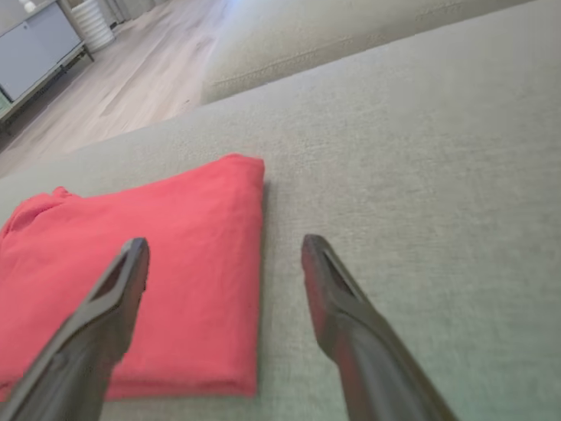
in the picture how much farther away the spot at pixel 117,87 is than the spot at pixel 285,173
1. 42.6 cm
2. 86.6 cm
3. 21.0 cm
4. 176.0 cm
4. 176.0 cm
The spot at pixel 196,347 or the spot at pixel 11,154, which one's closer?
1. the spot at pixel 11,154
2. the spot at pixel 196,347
2. the spot at pixel 196,347
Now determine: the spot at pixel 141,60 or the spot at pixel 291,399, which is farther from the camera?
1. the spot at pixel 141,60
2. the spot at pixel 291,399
1. the spot at pixel 141,60
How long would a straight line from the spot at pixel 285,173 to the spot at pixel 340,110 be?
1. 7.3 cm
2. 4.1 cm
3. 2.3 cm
1. 7.3 cm
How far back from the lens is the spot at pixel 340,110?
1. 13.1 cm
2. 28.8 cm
2. 28.8 cm
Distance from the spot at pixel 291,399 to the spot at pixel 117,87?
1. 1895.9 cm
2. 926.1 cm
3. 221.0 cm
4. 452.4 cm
3. 221.0 cm
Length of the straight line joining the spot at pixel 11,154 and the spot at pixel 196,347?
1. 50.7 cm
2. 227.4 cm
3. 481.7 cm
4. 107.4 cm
2. 227.4 cm
